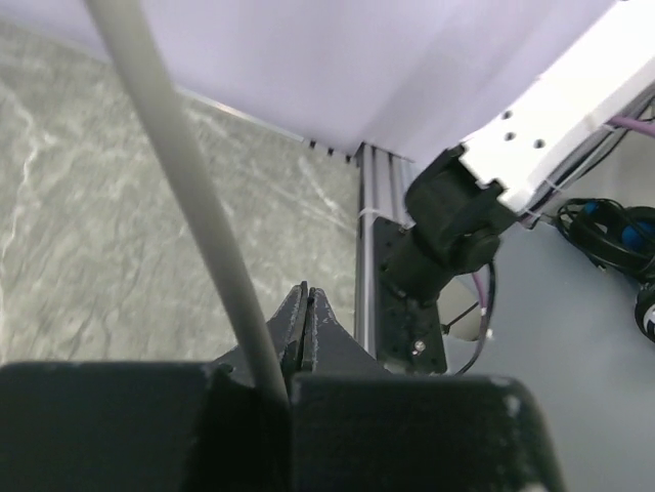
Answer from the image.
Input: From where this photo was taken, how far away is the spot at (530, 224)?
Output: approximately 0.670 m
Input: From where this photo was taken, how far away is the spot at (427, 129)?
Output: approximately 0.618 m
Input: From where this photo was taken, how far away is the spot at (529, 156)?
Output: approximately 0.292 m
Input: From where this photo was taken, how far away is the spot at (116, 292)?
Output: approximately 0.298 m
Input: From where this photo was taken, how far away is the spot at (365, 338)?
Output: approximately 0.360 m
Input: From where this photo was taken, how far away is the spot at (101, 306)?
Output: approximately 0.286 m
